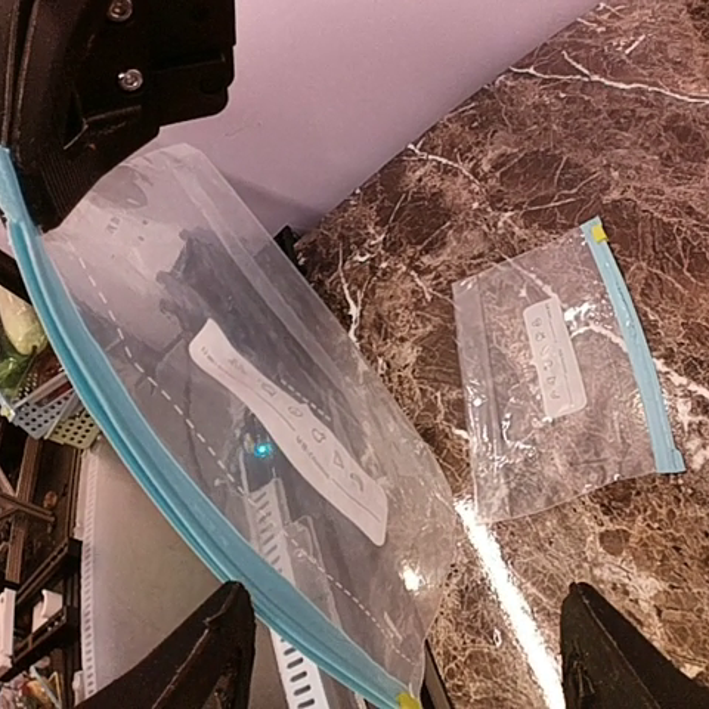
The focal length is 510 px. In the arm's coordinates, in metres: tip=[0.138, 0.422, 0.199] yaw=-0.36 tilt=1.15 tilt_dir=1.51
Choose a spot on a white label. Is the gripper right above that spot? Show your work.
White label: pixel (553, 350)
Going straight down, the gripper lands at: (608, 629)
Offset right in the image ≈ -0.007 m
Offset up in the image ≈ 0.179 m
Image right, in the arm's axes = (cos(yaw), sin(yaw)) = (cos(-0.36), sin(-0.36)) = (0.936, -0.352)
Image up, in the arm's axes = (-sin(yaw), cos(yaw)) = (0.352, 0.936)
Move = offset right · image right + offset up · image up = -0.007 · (0.936, -0.352) + 0.179 · (0.352, 0.936) = (0.056, 0.170) m
Target = tip + move = (0.138, 0.422) + (0.056, 0.170) = (0.194, 0.592) m
Distance to move = √(0.056² + 0.170²) = 0.179 m
Lined up (within 0.02 m)? 0.179 ≥ 0.02, so no
